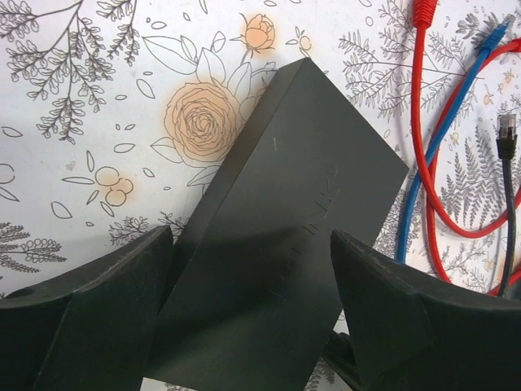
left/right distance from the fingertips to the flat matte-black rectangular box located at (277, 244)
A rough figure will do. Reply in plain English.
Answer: Approximately 12 mm to the right.
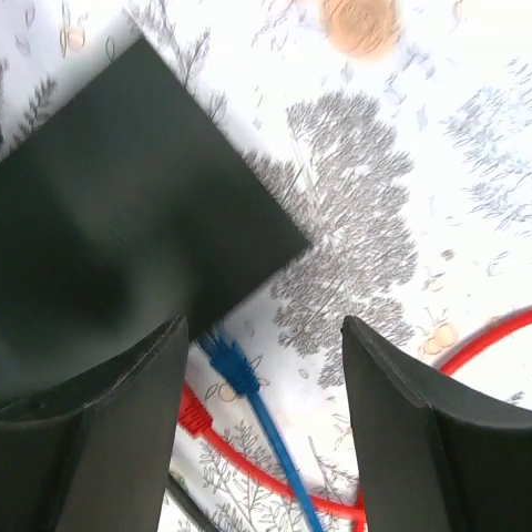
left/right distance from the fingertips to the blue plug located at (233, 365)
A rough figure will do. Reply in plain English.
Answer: Approximately 14 mm to the left.
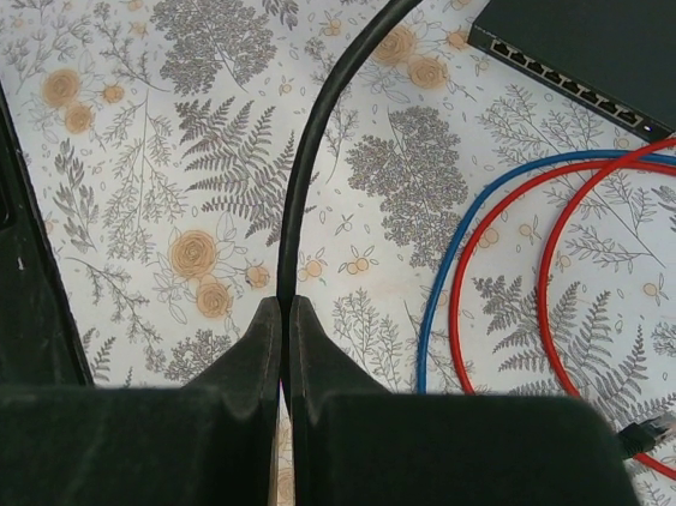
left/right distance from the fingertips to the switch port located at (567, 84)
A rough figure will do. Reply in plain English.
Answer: Approximately 203 mm to the right.
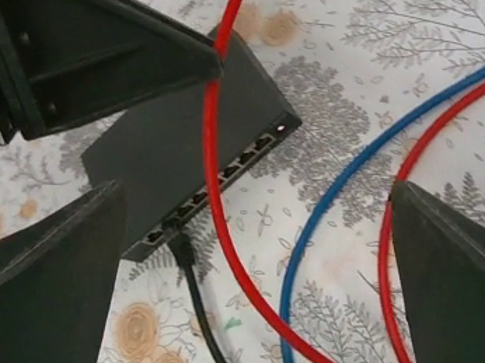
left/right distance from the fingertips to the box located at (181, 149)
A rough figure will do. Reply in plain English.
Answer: Approximately 56 mm to the left.
